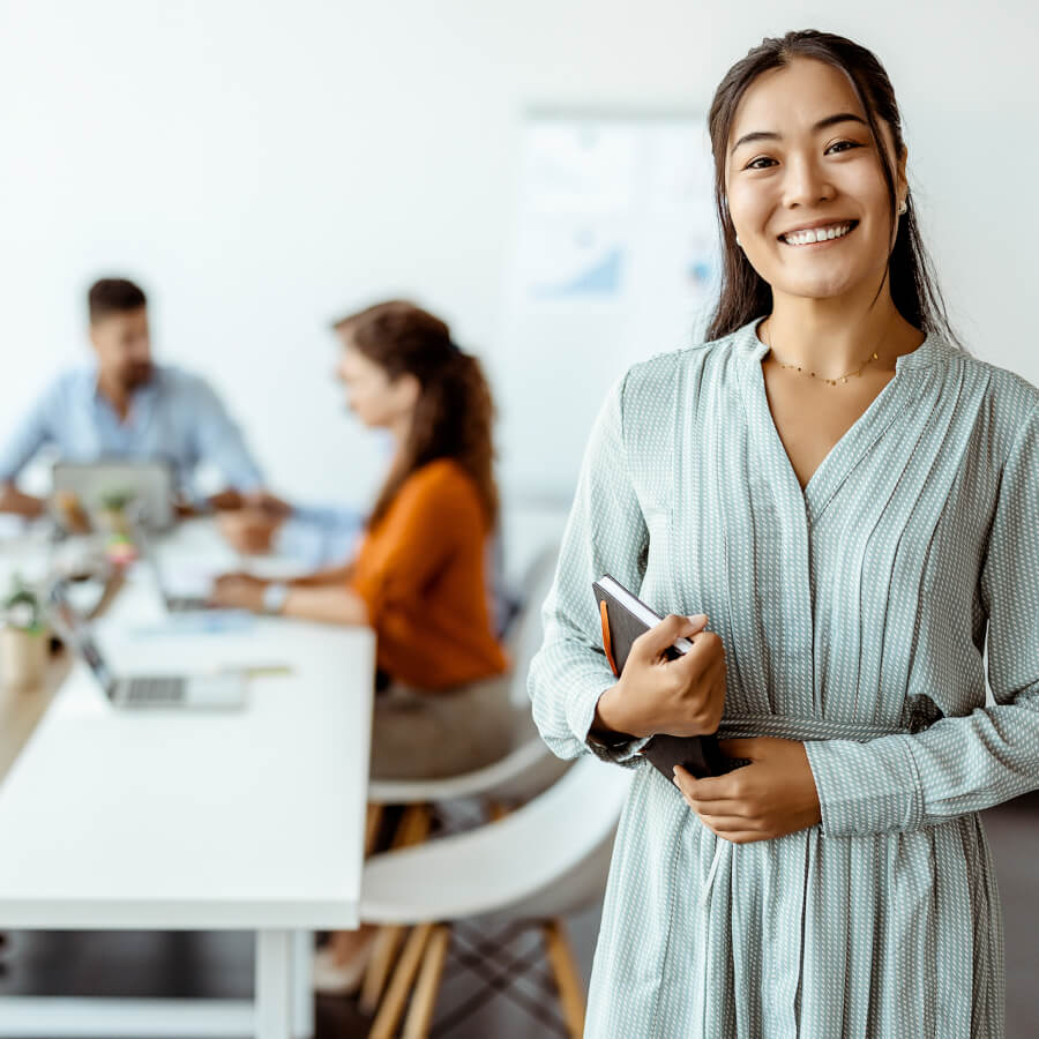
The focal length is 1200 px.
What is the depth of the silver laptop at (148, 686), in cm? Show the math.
Endpoints: (46, 610), (243, 707)
True span: about 38.8 cm
Span in pixels = sqrt((243 - 46)^2 + (707 - 610)^2) = 220 px
Depth = focal length * true span / span in pixels = 1200 * 38.8 / 220 = 211.6 cm
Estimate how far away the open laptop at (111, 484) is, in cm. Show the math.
Endpoints: (52, 493), (174, 493)
True span: about 34.5 cm
Span in pixels = 174 - 52 = 122 px
Depth = focal length * true span / span in pixels = 1200 * 34.5 / 122 = 339.3 cm
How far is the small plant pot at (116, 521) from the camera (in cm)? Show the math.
Endpoints: (98, 525), (131, 525)
True span: about 9.5 cm
Span in pixels = 131 - 98 = 33 px
Depth = focal length * true span / span in pixels = 1200 * 9.5 / 33 = 345.5 cm
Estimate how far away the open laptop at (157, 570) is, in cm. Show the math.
Endpoints: (133, 528), (211, 609)
True span: about 26.2 cm
Span in pixels = sqrt((211 - 133)^2 + (609 - 528)^2) = 112 px
Depth = focal length * true span / span in pixels = 1200 * 26.2 / 112 = 280.7 cm
